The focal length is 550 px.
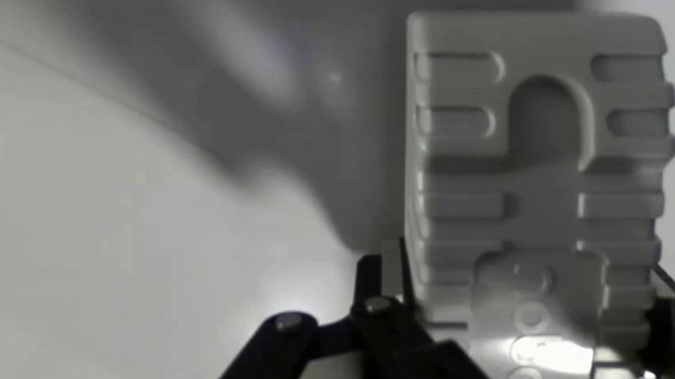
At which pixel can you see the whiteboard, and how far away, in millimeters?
(48, 253), 153 millimeters

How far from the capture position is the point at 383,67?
0.477ft

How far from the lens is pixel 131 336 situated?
0.543 ft

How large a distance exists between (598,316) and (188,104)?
112 mm

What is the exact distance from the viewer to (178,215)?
0.154 metres

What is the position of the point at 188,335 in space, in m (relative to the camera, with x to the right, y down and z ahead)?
(-0.043, 0.043, 0.168)

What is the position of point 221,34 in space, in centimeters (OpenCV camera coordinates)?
(-2.8, -3.8, 14.1)

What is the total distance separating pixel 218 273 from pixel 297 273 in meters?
0.022

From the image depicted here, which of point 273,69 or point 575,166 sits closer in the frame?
point 575,166

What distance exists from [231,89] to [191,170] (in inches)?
0.95

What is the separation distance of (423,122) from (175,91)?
0.065 meters

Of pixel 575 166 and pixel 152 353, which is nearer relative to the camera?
pixel 575 166

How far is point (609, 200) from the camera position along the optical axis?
11.7 cm

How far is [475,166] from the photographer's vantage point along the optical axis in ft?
0.384

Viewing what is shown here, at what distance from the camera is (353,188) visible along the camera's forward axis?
0.158m

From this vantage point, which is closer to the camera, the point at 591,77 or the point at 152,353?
the point at 591,77

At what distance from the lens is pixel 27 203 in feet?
0.484

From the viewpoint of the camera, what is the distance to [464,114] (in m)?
0.115

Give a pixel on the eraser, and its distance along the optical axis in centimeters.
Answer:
[545,211], 11.8 centimeters
